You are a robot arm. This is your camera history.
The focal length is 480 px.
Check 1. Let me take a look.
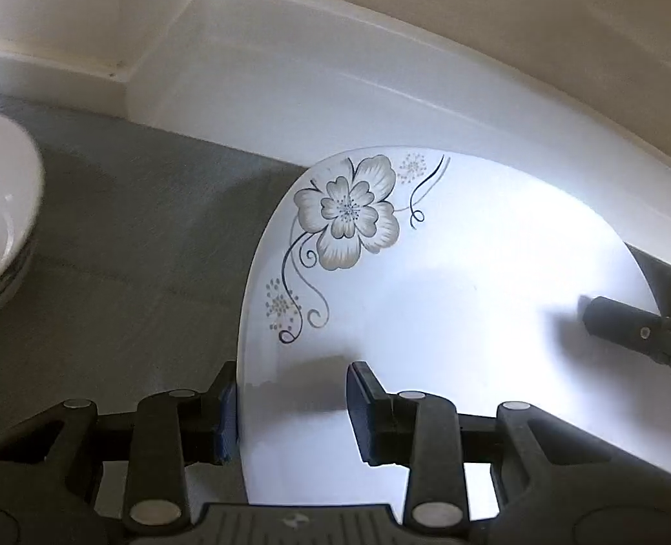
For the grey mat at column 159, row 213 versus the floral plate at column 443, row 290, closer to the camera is the floral plate.
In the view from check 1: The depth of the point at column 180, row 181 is 27 cm.
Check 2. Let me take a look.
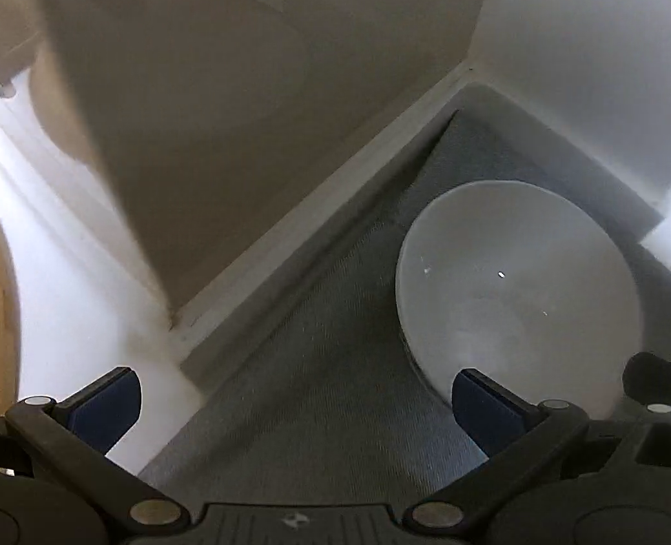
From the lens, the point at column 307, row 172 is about 19 cm away.
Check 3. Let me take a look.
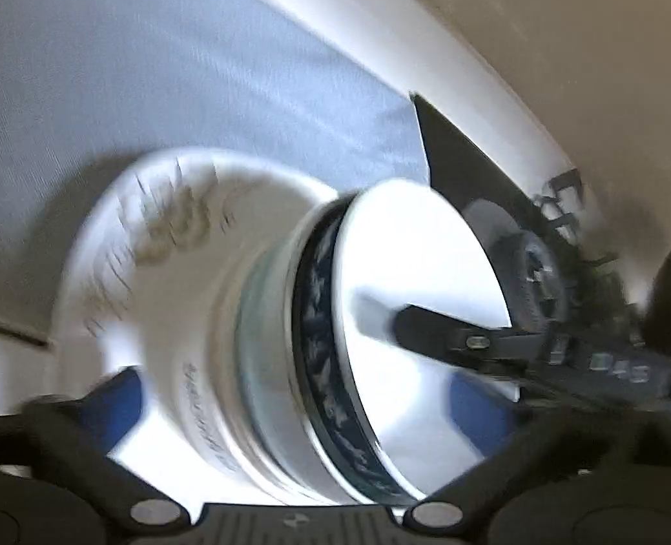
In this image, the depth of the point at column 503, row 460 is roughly 8 cm.
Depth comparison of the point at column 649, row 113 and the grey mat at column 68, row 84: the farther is the point at column 649, row 113.
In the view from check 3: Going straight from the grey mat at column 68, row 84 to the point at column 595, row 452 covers 28 cm.
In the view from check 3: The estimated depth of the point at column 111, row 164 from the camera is 23 cm.
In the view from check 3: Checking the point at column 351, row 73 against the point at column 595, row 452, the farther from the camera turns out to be the point at column 351, row 73.
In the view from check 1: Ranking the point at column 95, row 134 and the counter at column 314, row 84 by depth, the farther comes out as the counter at column 314, row 84.
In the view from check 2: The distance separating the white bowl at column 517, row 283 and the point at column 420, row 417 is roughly 7 cm.
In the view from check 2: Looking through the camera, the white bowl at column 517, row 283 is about 21 cm away.
